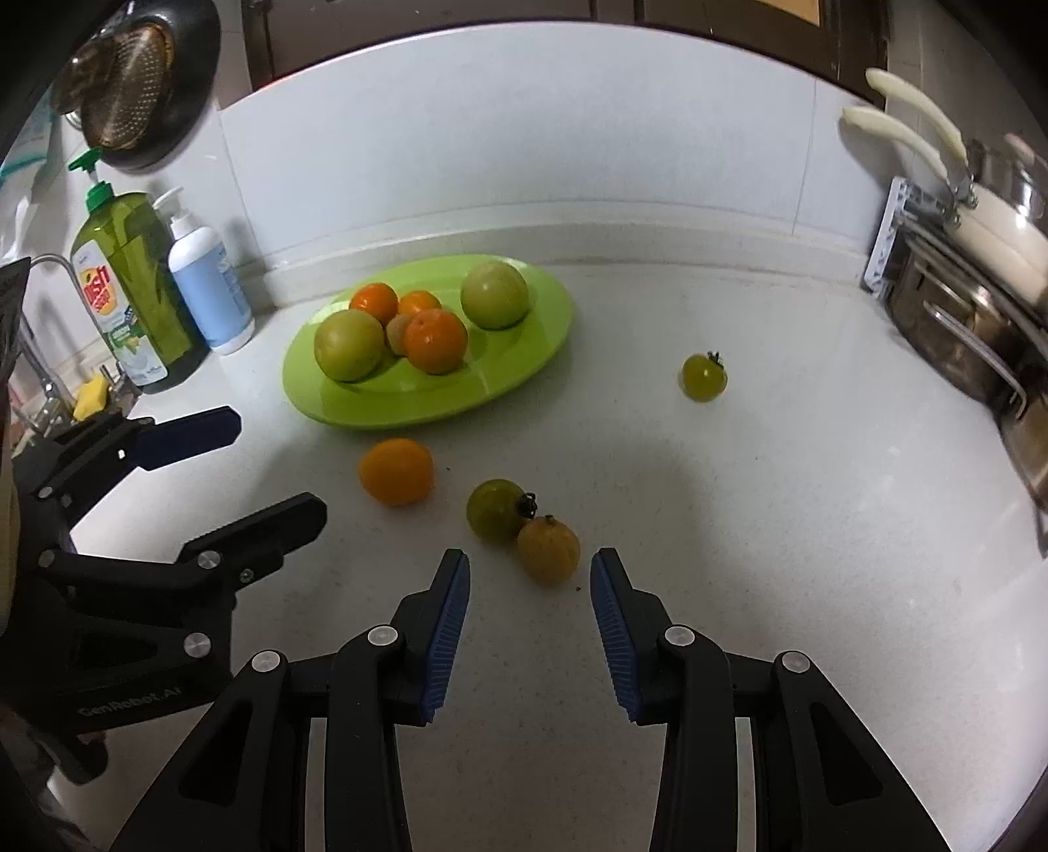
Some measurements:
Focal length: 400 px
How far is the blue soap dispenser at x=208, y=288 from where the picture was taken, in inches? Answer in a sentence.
The estimated depth of the blue soap dispenser at x=208, y=288 from the camera is 10.3 inches.
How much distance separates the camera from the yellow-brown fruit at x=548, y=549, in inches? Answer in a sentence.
From the viewpoint of this photo, the yellow-brown fruit at x=548, y=549 is 6.1 inches away.
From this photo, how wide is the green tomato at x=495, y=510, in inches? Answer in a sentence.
The real width of the green tomato at x=495, y=510 is roughly 1.0 inches.
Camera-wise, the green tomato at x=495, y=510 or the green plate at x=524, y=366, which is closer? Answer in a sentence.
Out of the green tomato at x=495, y=510 and the green plate at x=524, y=366, closest to the camera is the green tomato.
